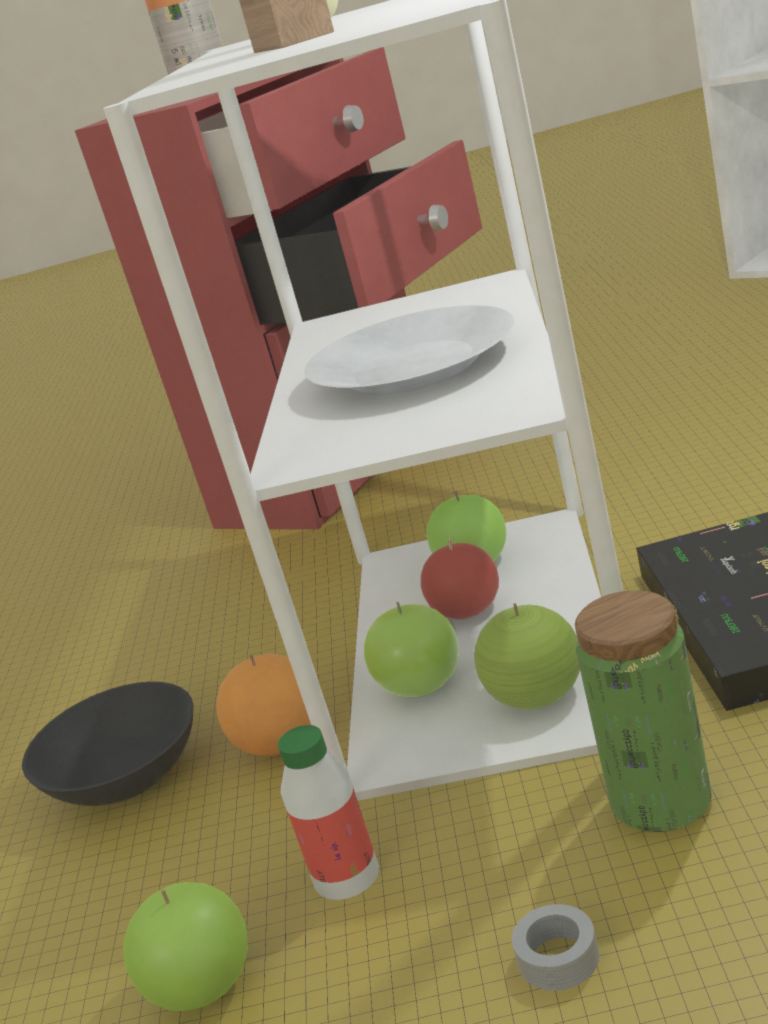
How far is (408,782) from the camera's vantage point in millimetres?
911

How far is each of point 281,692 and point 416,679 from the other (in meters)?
0.107

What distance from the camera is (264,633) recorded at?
1192 millimetres

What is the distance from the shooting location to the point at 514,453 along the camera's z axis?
1431mm

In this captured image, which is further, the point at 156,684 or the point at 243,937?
the point at 156,684

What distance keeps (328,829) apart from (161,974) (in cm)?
13.7

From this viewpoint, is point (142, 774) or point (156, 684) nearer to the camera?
point (142, 774)

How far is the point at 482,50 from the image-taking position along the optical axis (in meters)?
1.059

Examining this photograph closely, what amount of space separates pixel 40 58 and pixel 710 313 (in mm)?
2248

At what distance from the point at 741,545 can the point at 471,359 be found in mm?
311

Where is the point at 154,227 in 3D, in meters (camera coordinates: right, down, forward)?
(-0.137, -0.170, 0.733)

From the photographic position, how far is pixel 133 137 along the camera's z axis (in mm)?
714

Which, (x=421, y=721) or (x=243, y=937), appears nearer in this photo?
(x=243, y=937)

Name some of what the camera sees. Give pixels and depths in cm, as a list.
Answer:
- jar (643, 710): 76.0 cm
- bottle (325, 815): 79.9 cm

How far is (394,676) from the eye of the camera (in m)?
0.976

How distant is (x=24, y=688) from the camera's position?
121.6 centimetres

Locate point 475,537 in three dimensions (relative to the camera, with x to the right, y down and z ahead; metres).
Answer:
(0.085, 0.024, 1.140)

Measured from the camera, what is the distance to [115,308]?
2.721 m
